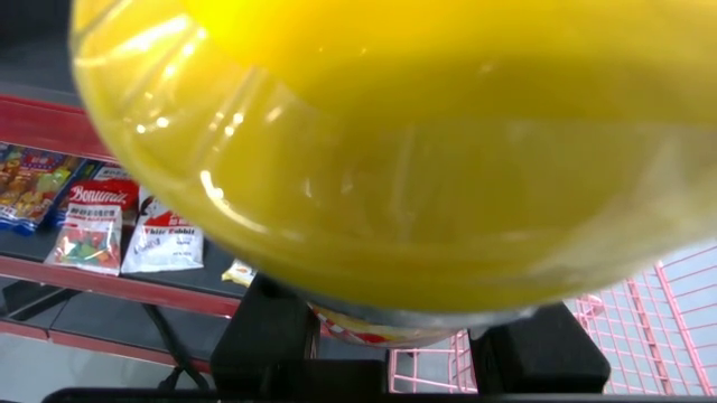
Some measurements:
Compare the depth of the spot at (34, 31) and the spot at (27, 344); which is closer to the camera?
The spot at (34, 31).
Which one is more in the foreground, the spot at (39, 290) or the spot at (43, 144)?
The spot at (43, 144).
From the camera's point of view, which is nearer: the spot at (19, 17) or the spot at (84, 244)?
The spot at (19, 17).
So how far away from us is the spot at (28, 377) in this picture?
Roughly 89.0 cm.
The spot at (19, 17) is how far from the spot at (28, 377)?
Roughly 93.7 cm.
